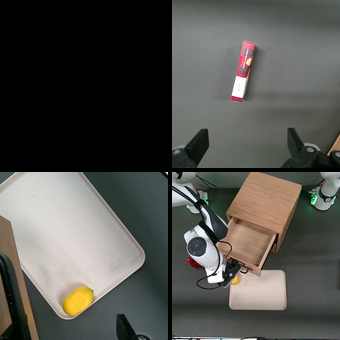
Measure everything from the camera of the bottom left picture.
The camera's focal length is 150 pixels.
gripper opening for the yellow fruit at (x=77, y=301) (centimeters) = 5
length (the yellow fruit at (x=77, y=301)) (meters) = 0.08
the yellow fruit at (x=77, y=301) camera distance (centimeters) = 34
